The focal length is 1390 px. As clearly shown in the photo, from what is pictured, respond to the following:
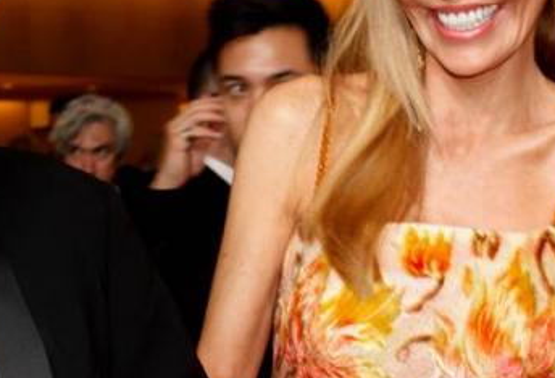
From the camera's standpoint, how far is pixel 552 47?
2.24 metres

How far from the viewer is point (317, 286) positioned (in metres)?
1.98

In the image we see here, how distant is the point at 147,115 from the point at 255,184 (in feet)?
38.8

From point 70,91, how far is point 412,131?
35.2ft

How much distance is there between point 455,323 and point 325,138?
1.07 ft

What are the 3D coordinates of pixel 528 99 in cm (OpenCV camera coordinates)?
(38, -14, 213)

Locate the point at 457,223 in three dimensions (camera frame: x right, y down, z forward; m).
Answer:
(0.26, 0.05, 2.05)

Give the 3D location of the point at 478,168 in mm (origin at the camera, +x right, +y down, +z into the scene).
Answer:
(296, -30, 2089)

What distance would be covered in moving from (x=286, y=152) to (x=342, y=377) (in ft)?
1.09

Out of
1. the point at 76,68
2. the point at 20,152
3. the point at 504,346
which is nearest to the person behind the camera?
the point at 20,152

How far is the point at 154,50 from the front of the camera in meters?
12.9

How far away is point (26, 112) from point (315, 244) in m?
11.4

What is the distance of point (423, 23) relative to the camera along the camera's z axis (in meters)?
2.00

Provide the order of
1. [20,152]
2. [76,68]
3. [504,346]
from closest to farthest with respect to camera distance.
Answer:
[20,152]
[504,346]
[76,68]

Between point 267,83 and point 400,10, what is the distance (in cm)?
94

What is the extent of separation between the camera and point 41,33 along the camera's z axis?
1174cm

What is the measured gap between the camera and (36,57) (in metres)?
11.7

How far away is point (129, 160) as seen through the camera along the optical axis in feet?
46.5

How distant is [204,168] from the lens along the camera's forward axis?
10.1 ft

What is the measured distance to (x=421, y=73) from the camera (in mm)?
2138

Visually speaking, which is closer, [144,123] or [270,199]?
[270,199]

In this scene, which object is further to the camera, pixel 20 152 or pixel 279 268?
pixel 279 268

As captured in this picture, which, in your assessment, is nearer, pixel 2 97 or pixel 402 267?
pixel 402 267
